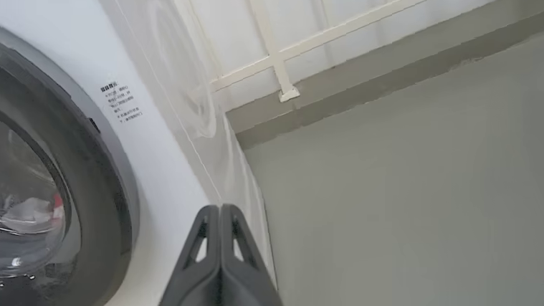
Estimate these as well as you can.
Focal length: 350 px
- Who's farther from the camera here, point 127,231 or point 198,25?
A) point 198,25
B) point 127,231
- A) point 198,25
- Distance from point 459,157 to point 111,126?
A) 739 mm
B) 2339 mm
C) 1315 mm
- A) 739 mm
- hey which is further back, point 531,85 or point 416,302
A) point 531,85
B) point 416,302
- A) point 531,85
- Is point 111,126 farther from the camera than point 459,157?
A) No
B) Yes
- A) No
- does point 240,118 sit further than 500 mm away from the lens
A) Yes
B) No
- A) Yes
